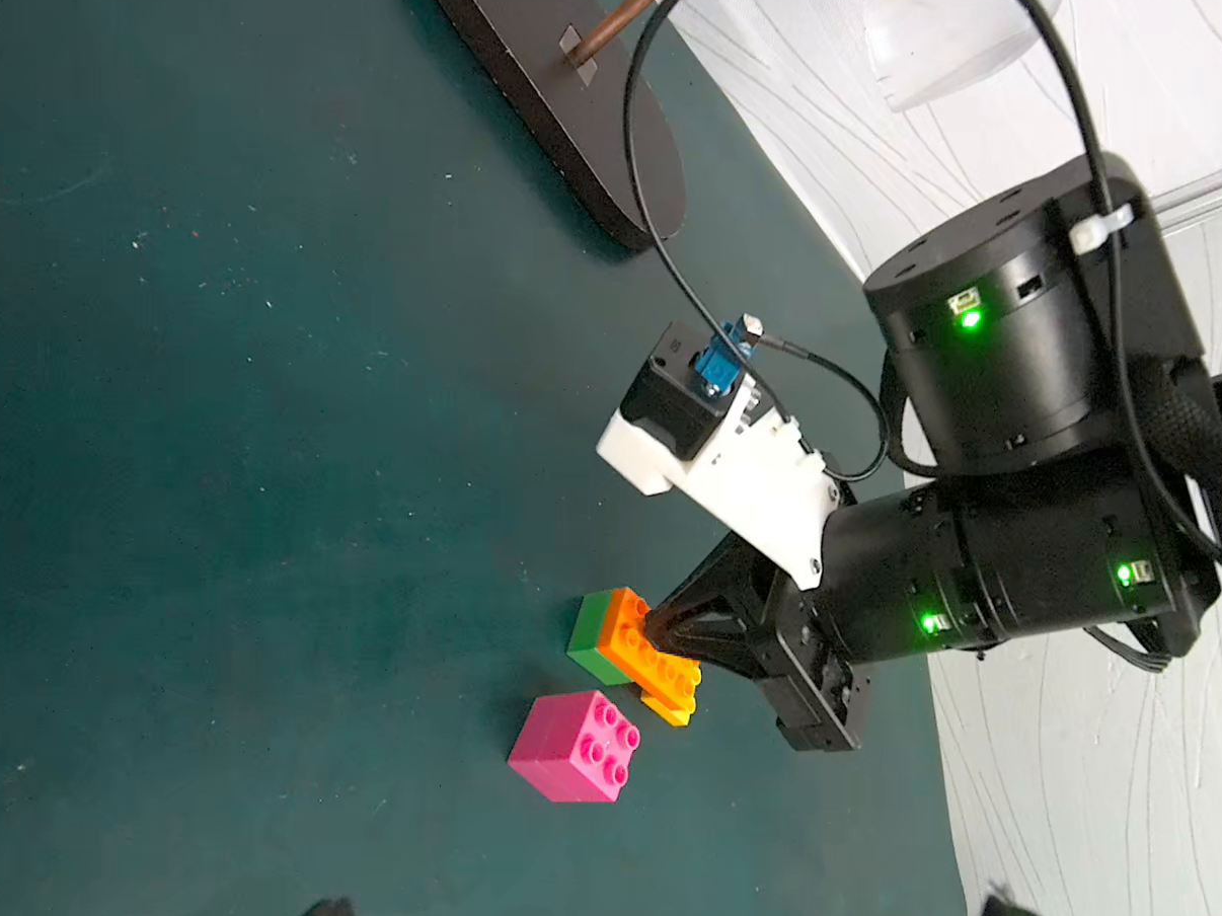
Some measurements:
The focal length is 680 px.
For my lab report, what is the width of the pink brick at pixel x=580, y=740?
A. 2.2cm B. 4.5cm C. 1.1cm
B.
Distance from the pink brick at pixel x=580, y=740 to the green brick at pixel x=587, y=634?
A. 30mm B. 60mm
B.
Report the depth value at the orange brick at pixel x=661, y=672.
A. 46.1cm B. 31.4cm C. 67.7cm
B.
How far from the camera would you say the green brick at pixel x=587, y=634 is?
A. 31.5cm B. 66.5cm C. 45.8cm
A.
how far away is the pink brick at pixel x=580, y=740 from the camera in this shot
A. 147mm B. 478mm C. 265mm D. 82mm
C.
